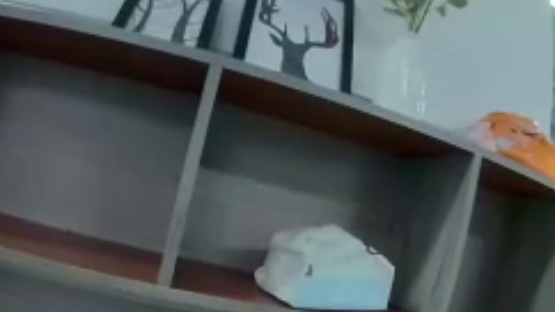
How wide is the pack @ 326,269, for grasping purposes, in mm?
89 millimetres.
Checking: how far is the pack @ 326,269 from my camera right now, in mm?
342 millimetres.
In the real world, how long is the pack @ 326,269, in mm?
152 millimetres.
